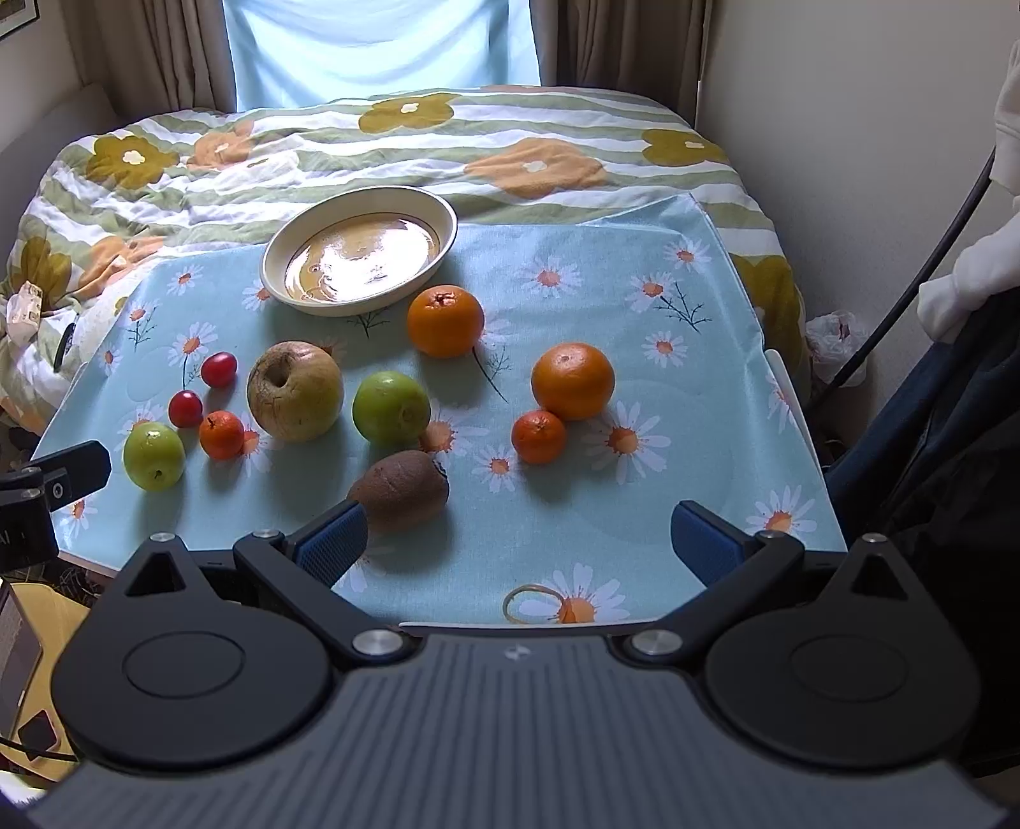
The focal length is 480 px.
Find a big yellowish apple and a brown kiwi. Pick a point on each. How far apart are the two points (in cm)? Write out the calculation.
Big yellowish apple: pixel (295, 387), depth ~ 29.4 cm
Brown kiwi: pixel (401, 490), depth ~ 27.7 cm
Gap across the image ~ 10.0 cm
Depth gap = 29.4 - 27.7 = 1.7 cm
Distance = sqrt(gap across the image**2 + depth gap**2) = sqrt(10.0**2 + 1.7**2) = 10.1 cm
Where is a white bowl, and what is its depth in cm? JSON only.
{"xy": [415, 203], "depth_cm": 48.1}
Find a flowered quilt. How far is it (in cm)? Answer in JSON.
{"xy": [189, 182], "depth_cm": 97.4}
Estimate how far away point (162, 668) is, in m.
0.041
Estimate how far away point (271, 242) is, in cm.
43.2
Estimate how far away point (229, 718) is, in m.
0.036
